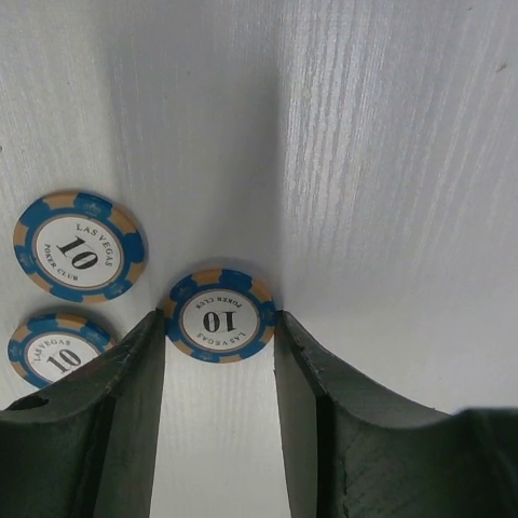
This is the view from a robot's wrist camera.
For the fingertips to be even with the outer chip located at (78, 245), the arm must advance 0.4 inches.
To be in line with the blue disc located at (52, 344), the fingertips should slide 2.4 inches left.
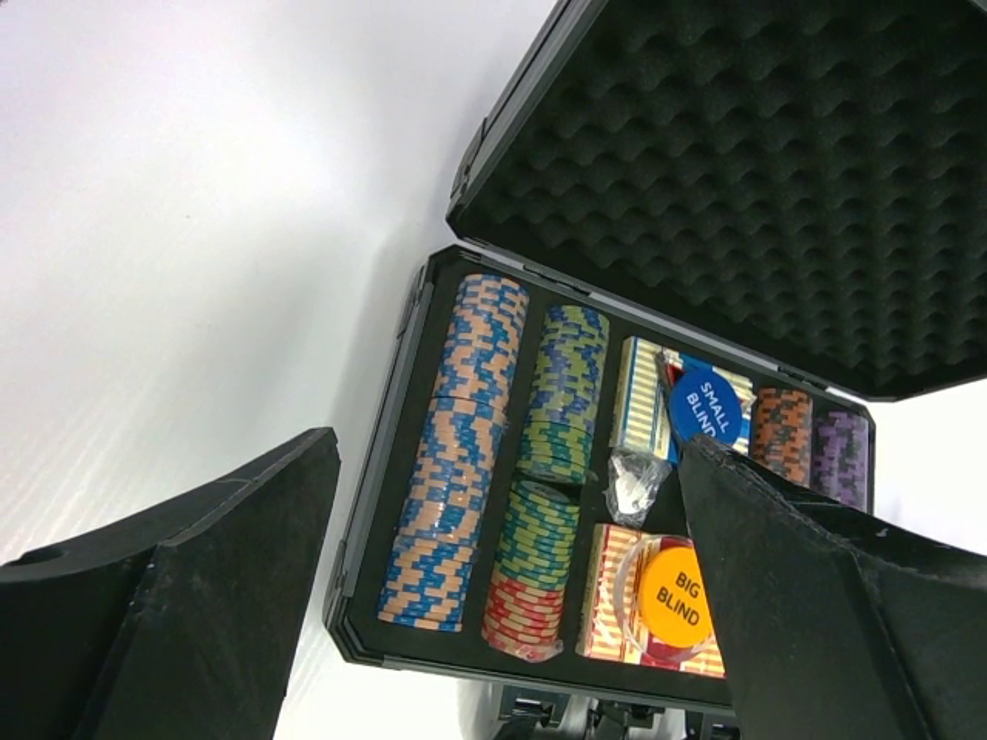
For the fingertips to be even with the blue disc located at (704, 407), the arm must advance 4.7 inches.
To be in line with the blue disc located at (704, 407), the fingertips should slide 4.4 inches right.
